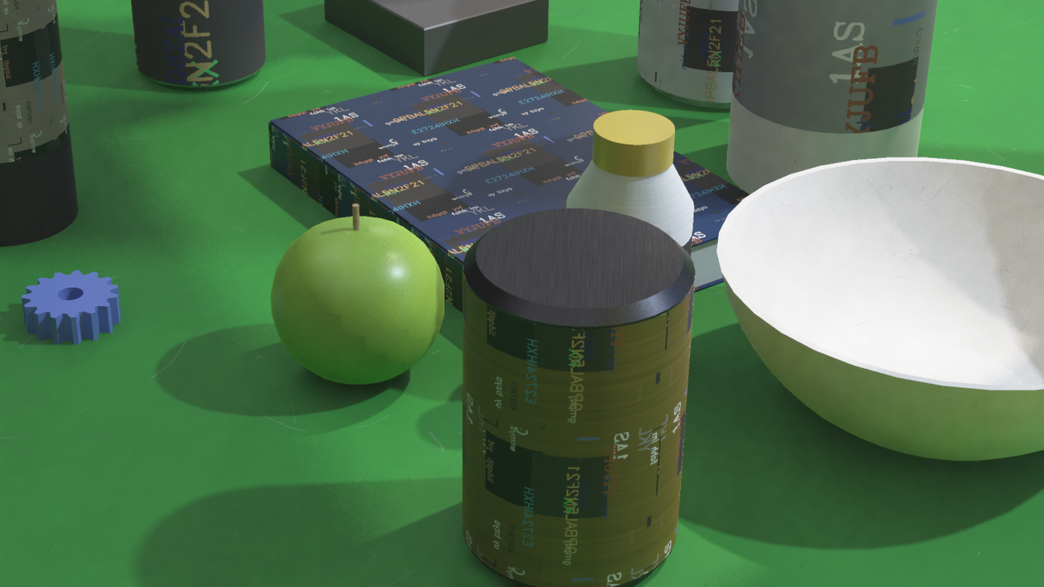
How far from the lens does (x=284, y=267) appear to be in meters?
0.741

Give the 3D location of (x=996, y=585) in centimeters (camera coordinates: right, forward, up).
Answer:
(15.9, 66.1, -9.8)

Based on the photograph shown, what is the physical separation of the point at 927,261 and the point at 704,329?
0.096 metres

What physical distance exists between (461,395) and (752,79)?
8.85 inches

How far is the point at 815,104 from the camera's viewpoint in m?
0.868

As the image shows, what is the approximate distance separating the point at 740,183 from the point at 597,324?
33.1 centimetres

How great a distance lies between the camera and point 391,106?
0.928 metres

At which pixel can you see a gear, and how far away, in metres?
(71, 307), 0.784 metres

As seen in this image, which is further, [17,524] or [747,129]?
[747,129]

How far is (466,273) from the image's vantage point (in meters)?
0.622

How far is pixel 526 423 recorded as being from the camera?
618mm

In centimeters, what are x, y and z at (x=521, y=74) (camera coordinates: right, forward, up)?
(0.0, 96.3, 10.7)

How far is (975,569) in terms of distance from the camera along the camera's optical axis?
668 millimetres

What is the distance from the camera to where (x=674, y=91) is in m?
0.987

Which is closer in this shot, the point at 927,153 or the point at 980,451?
the point at 980,451

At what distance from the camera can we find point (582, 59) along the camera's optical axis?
104.0cm

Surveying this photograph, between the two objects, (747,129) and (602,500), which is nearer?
(602,500)

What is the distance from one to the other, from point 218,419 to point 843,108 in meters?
0.312
